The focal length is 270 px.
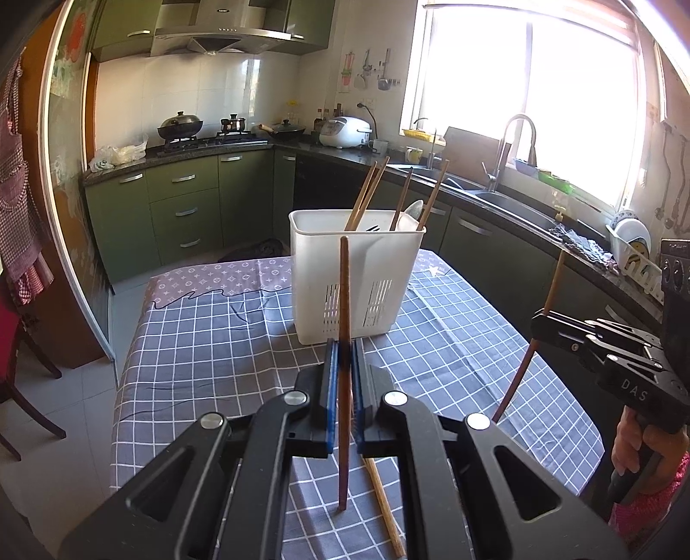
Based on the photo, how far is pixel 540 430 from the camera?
232 millimetres

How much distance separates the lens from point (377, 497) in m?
0.181

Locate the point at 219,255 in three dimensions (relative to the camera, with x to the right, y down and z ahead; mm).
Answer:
(-878, -195, 1747)

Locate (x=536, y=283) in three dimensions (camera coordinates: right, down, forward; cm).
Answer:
(61.7, 0.4, 68.4)

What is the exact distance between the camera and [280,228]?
6.114 feet

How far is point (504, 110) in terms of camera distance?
1022 millimetres

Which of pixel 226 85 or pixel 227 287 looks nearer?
pixel 227 287

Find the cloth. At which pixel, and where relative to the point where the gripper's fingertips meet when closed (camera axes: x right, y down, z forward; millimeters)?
[216, 345], offset (-163, 47, 179)

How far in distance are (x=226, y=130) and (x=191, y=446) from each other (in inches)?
78.46

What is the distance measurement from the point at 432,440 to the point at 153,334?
379 millimetres

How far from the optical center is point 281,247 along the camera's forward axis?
6.358ft

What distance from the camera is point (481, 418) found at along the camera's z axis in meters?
0.065

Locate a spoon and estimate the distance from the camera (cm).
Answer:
[412, 213], 30.8 cm

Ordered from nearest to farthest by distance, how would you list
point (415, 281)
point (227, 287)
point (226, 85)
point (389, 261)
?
point (389, 261), point (227, 287), point (415, 281), point (226, 85)

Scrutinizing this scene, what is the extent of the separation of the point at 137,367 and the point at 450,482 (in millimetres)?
358

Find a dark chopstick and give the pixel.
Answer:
(344,302)

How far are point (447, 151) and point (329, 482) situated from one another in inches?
59.48

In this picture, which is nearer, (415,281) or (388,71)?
(415,281)

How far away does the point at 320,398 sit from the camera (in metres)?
0.082

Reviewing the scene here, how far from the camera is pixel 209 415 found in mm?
67
